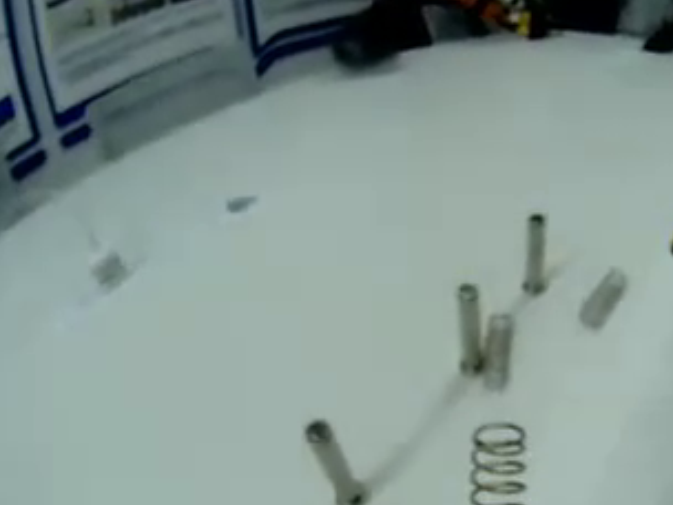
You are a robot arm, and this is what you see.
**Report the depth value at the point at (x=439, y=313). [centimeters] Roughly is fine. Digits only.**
31

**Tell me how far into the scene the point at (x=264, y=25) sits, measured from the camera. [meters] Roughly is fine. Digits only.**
2.20

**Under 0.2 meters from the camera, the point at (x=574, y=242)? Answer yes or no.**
no

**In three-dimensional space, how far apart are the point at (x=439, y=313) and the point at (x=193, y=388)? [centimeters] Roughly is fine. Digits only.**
18

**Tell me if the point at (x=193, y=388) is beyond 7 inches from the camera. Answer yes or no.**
yes

